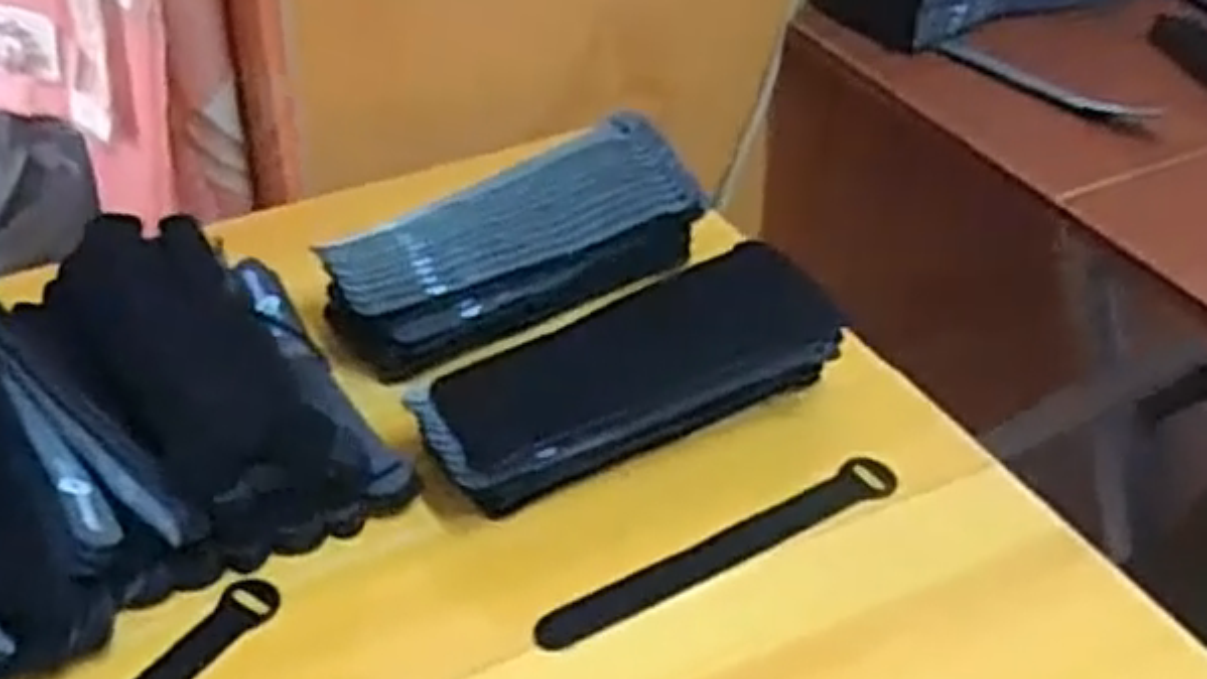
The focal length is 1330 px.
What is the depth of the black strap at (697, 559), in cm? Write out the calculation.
Opposite edges: (533, 636), (890, 468)
Real size ~ 18.0 cm
Size in the image = sqrt((890 - 533)**2 + (636 - 468)**2) = 395 px
Depth = focal length * real size / size in the image = 1330 * 18.0 / 395 = 60.6 cm
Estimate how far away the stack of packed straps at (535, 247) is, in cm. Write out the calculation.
Opposite edges: (334, 331), (688, 170)
Real size ~ 20.7 cm
Size in the image = sqrt((688 - 334)**2 + (331 - 170)**2) = 389 px
Depth = focal length * real size / size in the image = 1330 * 20.7 / 389 = 70.8 cm
